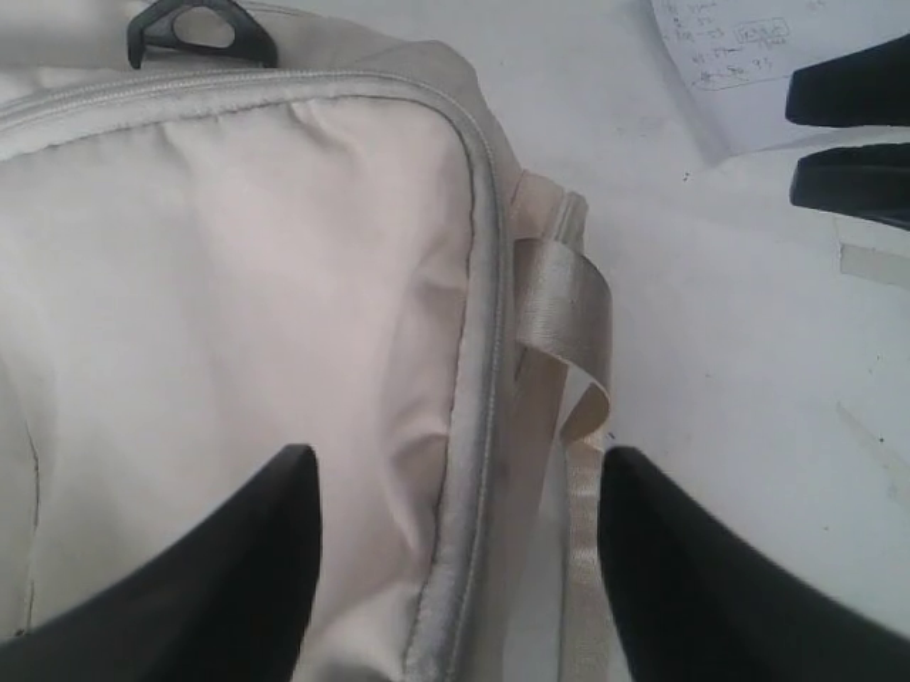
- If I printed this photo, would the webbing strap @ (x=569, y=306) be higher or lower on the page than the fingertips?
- In the photo, the webbing strap @ (x=569, y=306) appears higher than the fingertips.
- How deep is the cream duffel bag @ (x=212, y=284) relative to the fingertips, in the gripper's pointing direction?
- The gripper's remaining advance to be level with the cream duffel bag @ (x=212, y=284) is 8.5 cm.
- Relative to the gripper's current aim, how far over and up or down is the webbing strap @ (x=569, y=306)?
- Before approaching the webbing strap @ (x=569, y=306), the arm must first move 3.3 cm right and 0.0 cm up.
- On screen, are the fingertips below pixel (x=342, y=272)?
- Yes.
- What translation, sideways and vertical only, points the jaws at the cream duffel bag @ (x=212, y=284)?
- The planar move that aligns the end effector with the cream duffel bag @ (x=212, y=284) is 6.9 cm left and 1.0 cm up.
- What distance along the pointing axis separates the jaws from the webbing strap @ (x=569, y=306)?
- The remaining forward travel before the fingers are even with the webbing strap @ (x=569, y=306) is 9.3 cm.
